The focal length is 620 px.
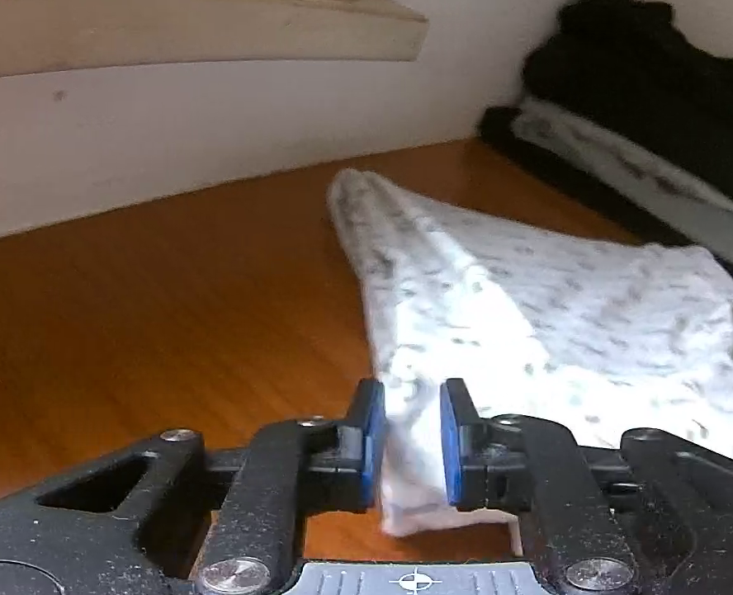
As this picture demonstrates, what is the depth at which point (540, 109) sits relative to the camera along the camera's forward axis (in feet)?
1.832

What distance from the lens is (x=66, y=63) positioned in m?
0.164

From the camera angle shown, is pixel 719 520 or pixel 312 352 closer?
pixel 719 520

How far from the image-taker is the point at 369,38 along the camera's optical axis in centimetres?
28.0

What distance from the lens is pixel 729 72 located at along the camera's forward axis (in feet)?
1.871

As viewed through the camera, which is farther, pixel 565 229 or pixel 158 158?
pixel 565 229

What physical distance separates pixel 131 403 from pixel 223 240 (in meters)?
0.110

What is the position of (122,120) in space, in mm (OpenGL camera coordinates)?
(-106, 73, -244)

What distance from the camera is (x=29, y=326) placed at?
0.196 metres

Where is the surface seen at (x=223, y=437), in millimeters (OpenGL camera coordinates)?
(-46, -46, -193)

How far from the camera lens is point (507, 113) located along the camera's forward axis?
54.8cm

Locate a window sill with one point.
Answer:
(71, 10)

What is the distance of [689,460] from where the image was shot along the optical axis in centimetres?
8.4

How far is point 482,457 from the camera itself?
10.0cm

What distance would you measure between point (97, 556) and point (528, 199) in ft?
1.486

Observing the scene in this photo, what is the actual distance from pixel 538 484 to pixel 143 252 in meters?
0.214

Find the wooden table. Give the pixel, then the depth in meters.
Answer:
[71, 322], 0.206 meters

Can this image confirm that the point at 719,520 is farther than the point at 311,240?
No

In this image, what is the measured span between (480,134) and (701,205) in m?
0.219
